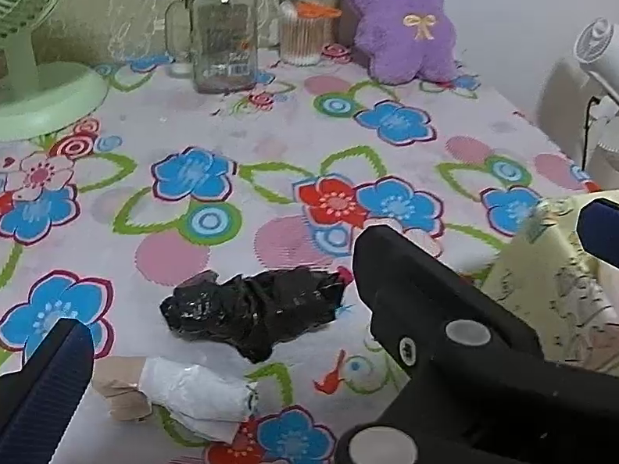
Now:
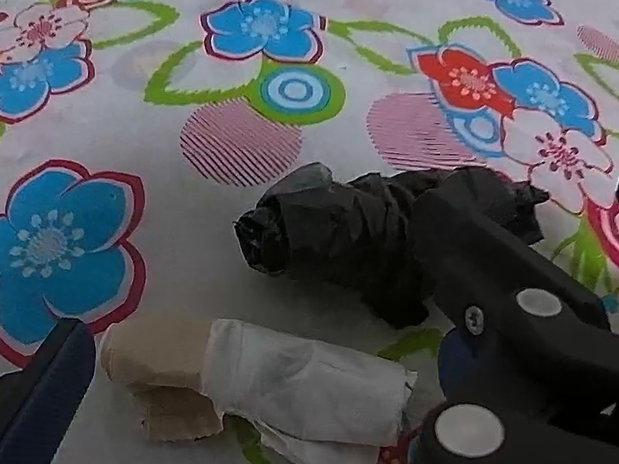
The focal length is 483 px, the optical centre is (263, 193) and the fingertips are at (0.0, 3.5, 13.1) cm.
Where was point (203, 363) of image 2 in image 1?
[140, 376]
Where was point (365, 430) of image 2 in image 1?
[229, 413]
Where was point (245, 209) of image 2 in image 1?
[165, 297]
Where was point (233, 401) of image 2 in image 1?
[156, 396]
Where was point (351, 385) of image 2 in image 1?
[216, 387]
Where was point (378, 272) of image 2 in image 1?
[238, 331]
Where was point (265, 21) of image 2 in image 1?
[195, 169]
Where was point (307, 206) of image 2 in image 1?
[190, 295]
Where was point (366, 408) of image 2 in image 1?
[228, 402]
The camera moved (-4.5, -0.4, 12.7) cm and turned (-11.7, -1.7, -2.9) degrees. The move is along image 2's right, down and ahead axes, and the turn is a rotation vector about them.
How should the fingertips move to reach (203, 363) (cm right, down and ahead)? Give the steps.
In image 1: (140, 376)
Lens distortion: too large to triangulate
Depth ≈ 12.7 cm
Right of the camera ≈ -1.7 cm
Down from the camera ≈ 4.7 cm
Offset = (right, down, depth) - fingertips = (-1.7, 4.7, 12.7) - (0.0, 3.5, 13.1) = (-1.7, 1.2, -0.4) cm
Between the fingers? maybe
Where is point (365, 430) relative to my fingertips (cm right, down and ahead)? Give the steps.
In image 1: (229, 413)
Lens distortion: large, but it has little effect on this depth
With the camera's turn undone = (229, 413) rotated by (11.7, 1.7, 2.9) degrees = (237, 301)
Shift in y = 301 - 430 = -129 px
Pixels from centre = 301 - 193 = 108 px
Depth = (focal length · move down - pixels from centre · move ahead) / shift = (483 · (-0.4) - 108 · 12.7) / (-129) = (-193.2 - 1371.6) / (-129) = -1564.8 / (-129) = 12.1 cm
Right of the camera ≈ 2.8 cm
Down from the camera ≈ 6.6 cm
Offset = (right, down, depth) - fingertips = (2.8, 6.6, 12.1) - (0.0, 3.5, 13.1) = (2.8, 3.1, -1.0) cm
Between the fingers? no
